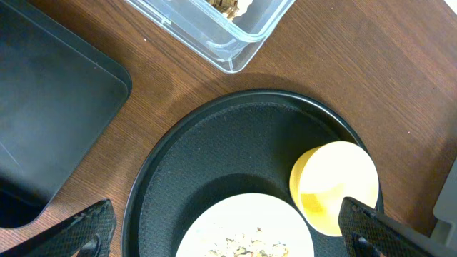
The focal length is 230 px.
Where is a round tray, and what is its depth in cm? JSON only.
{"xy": [226, 154], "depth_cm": 30.7}
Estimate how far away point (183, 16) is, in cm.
29.1
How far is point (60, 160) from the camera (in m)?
0.26
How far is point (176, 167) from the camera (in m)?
0.29
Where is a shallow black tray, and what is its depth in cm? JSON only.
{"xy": [66, 86], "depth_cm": 25.9}
